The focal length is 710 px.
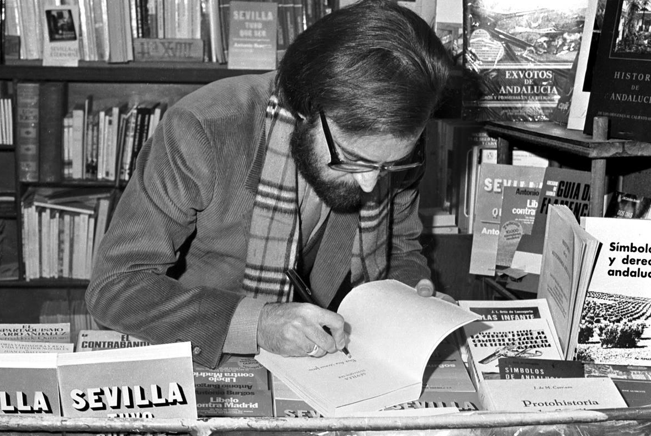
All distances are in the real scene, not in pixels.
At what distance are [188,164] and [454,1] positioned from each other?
139 cm

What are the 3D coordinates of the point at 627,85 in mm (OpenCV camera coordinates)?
(644, -283, 1515)

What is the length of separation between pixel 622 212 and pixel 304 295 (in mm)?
793

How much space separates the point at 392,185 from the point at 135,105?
168 cm

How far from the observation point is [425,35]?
122 centimetres

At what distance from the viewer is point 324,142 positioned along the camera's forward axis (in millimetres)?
1296

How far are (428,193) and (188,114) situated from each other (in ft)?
4.86

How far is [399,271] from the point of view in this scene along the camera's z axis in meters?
1.63

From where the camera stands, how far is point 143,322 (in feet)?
4.02

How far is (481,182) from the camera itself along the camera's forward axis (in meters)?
2.05

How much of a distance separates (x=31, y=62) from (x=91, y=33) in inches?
10.5

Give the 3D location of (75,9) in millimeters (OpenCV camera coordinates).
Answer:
(-960, -799, 2712)

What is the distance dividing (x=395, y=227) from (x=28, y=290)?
6.23 ft

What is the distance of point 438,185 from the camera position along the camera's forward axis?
2.66 m

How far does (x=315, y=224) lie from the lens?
62.8 inches

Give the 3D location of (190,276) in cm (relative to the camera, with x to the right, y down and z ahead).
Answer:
(-29, 13, 152)

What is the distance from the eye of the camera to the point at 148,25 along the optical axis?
2752mm

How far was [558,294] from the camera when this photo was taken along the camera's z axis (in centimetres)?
133

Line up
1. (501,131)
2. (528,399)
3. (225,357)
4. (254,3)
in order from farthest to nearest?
(254,3) > (501,131) > (225,357) > (528,399)

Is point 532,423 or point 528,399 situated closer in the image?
point 532,423

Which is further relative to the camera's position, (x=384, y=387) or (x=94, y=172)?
(x=94, y=172)

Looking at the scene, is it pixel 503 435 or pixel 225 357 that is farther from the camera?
pixel 225 357

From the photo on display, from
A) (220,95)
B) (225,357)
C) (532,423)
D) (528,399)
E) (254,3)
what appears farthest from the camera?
(254,3)
